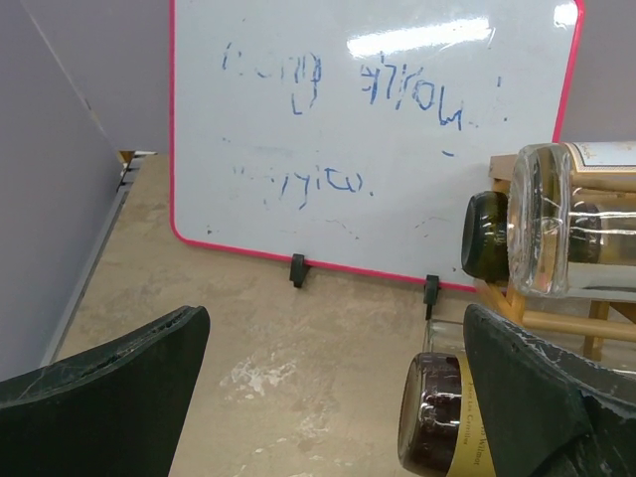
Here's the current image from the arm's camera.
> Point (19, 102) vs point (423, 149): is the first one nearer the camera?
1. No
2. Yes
1
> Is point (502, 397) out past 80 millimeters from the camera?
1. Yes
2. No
1
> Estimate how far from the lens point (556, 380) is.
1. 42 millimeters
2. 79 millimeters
2
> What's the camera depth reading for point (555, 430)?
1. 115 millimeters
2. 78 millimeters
2
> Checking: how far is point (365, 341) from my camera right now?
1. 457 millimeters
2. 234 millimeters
1
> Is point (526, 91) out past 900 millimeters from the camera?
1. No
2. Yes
1
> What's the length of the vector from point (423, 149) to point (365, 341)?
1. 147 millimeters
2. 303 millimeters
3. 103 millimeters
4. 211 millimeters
4
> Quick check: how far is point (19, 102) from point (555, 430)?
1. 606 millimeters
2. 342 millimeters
1
